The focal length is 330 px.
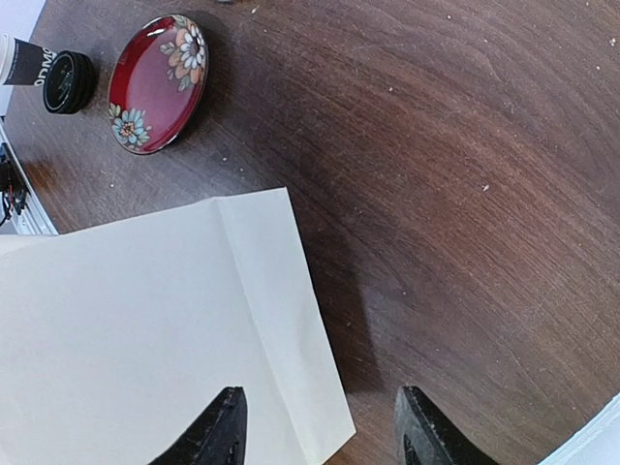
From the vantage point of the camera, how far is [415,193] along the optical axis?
0.804ft

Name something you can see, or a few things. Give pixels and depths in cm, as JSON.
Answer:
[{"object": "smooth bag panel", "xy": [145, 320], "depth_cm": 14.8}]

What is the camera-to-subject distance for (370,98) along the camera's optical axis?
246 mm

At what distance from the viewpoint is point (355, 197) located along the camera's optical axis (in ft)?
0.86

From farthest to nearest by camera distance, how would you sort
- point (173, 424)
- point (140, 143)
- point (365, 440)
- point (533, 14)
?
1. point (140, 143)
2. point (365, 440)
3. point (533, 14)
4. point (173, 424)

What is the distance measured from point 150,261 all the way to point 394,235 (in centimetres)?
17.9

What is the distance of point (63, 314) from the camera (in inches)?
4.35

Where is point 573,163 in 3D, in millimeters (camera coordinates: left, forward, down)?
(-203, 198, -52)

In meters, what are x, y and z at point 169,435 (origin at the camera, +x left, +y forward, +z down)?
(0.076, 0.137, 0.107)

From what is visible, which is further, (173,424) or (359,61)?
(359,61)

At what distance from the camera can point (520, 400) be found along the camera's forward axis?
232 millimetres

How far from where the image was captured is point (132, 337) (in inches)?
5.46

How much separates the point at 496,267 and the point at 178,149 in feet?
1.04

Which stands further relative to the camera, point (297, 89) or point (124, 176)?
point (124, 176)

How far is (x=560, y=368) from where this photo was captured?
217mm

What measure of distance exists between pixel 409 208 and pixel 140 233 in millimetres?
189

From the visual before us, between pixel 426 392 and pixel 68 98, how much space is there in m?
0.54

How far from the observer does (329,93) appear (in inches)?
10.10
